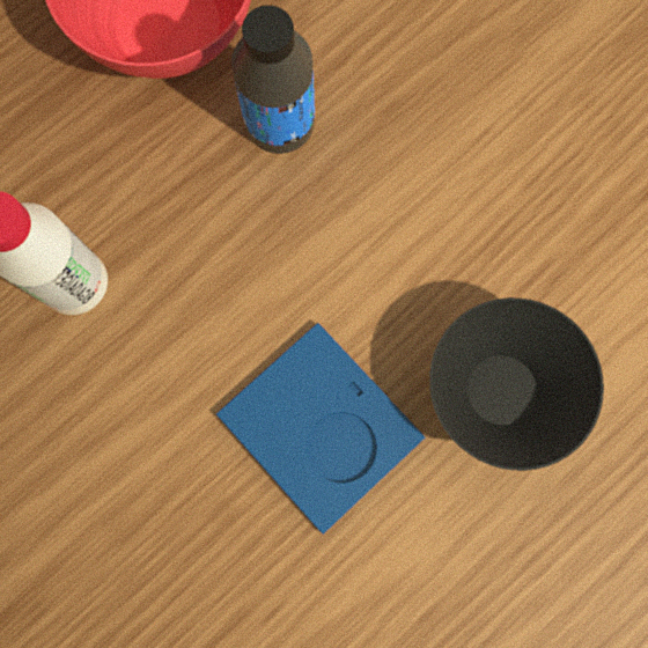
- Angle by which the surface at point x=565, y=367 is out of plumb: 35 degrees
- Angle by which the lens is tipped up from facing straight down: 11 degrees
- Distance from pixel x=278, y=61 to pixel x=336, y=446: 24.4 cm
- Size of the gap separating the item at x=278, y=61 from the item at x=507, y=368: 16.8 cm
